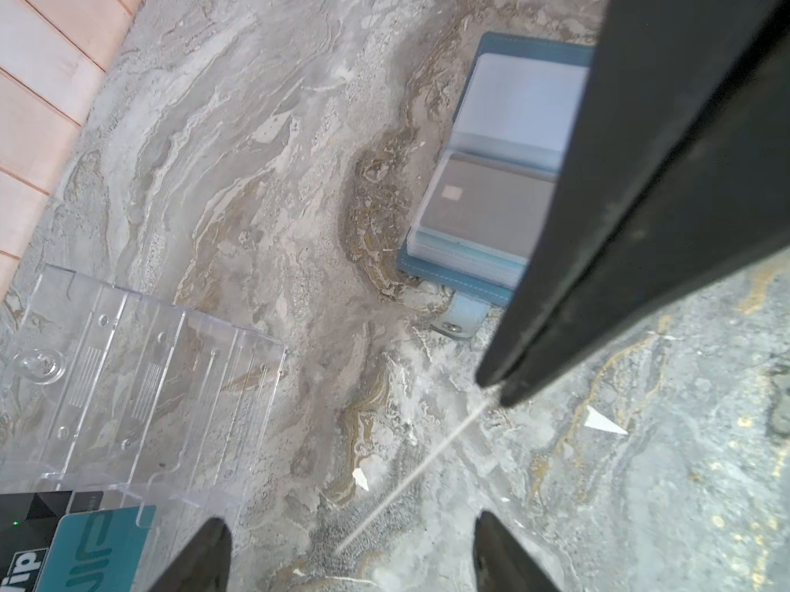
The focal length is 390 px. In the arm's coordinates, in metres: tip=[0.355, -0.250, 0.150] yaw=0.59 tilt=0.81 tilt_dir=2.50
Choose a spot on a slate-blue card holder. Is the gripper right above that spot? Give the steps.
Slate-blue card holder: pixel (483, 50)
Going straight down, the gripper lands at: (425, 479)
Gap right in the picture ~ 0.055 m
Gap up in the picture ~ 0.246 m
Picture right, in the arm's axes = (cos(yaw), sin(yaw)) = (cos(0.59), sin(0.59)) = (0.831, 0.556)
Picture up, in the arm's axes = (-sin(yaw), cos(yaw)) = (-0.556, 0.831)
Move = gap right * picture right + gap up * picture up = 0.055 * (0.831, 0.556) + 0.246 * (-0.556, 0.831) = (-0.091, 0.235) m
Goal = tip + move = (0.355, -0.250) + (-0.091, 0.235) = (0.264, -0.015) m
Distance to move = sqrt((-0.091)**2 + 0.235**2) = 0.252 m
Lined up (within 0.02 m)? 0.252 >= 0.02, so no
